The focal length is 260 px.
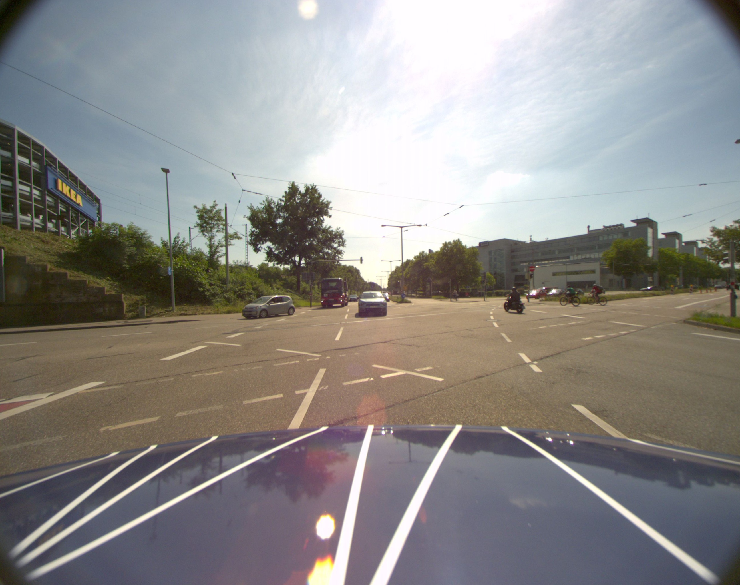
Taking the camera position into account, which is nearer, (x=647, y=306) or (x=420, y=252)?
(x=647, y=306)

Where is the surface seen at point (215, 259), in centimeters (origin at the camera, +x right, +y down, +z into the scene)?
(-1800, -417, 2992)

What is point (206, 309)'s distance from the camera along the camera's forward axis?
20126 mm

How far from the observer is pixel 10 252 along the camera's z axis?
46.5ft

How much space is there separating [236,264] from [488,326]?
3003 cm

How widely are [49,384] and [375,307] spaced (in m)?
12.3

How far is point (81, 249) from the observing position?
18.1m

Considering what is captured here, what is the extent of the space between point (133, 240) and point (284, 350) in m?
20.8

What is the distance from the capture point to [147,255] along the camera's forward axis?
19.4m

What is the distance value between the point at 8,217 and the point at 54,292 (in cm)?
4686

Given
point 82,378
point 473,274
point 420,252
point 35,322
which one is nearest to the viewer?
point 82,378

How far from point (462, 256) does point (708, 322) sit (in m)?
62.3

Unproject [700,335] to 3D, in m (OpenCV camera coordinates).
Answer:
(10.61, 1.28, 8.37)

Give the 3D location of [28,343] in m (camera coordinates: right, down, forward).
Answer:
(-12.84, 1.79, 9.74)

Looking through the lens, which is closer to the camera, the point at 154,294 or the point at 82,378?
the point at 82,378

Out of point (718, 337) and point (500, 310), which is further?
point (500, 310)

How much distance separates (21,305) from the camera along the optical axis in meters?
14.2

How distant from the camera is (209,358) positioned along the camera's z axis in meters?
6.72

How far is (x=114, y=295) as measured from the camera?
16.2m

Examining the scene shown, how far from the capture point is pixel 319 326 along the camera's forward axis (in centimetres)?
1244

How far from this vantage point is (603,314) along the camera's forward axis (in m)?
14.9

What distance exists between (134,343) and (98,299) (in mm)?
10691

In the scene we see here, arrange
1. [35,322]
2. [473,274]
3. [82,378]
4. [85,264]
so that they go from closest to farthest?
[82,378]
[35,322]
[85,264]
[473,274]
